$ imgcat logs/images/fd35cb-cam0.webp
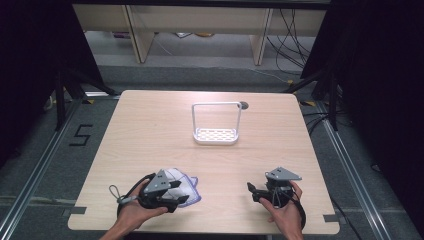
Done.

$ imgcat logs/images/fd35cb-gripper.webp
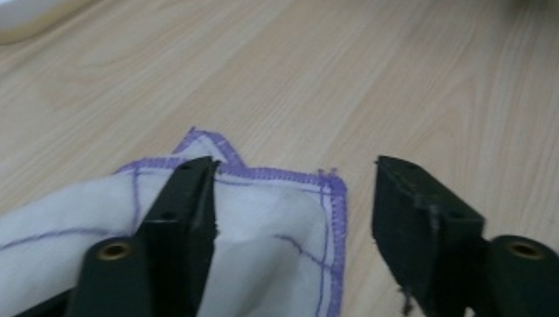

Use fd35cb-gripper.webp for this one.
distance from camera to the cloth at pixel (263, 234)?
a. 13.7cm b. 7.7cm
a
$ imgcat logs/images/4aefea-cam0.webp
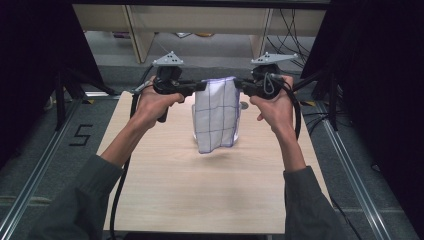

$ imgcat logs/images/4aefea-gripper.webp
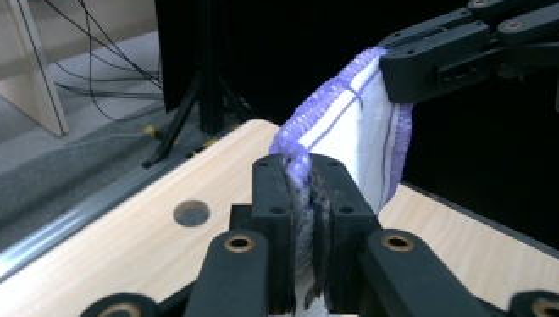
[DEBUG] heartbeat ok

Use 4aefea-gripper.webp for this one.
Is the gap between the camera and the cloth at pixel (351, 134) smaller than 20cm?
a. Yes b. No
a
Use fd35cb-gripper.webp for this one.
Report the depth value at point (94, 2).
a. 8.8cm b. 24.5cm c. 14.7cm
b
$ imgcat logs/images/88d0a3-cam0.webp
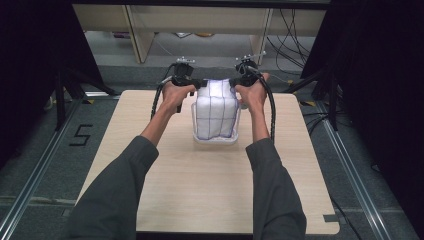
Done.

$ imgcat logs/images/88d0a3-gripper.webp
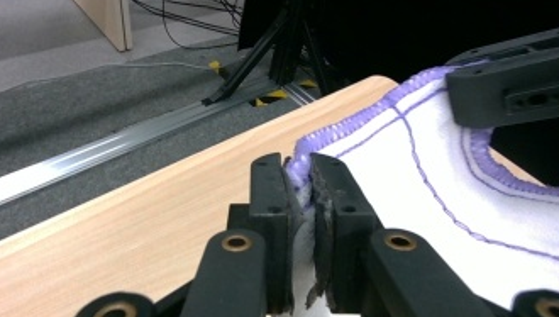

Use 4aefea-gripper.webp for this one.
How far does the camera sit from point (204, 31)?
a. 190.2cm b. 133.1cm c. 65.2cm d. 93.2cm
b
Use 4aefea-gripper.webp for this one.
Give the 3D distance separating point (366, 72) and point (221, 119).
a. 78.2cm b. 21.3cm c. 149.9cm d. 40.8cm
c
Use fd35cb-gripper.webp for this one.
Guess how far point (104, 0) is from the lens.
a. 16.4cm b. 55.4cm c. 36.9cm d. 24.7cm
d
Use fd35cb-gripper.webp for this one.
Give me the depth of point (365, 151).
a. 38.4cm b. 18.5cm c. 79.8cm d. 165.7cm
b
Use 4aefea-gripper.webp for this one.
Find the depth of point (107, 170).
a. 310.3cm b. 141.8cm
b
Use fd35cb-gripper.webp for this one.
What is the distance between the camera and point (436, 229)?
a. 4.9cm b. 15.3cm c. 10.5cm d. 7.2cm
d
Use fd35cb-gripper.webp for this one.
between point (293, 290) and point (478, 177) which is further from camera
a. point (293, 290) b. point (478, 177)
b
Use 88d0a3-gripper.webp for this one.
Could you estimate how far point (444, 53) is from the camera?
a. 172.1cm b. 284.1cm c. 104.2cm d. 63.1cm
c
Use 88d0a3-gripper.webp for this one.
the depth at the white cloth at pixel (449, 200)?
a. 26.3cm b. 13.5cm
b
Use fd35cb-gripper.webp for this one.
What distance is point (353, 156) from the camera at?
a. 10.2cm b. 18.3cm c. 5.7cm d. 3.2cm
b
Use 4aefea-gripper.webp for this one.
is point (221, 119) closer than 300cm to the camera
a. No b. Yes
b
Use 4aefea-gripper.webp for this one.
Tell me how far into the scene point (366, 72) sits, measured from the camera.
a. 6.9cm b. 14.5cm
b
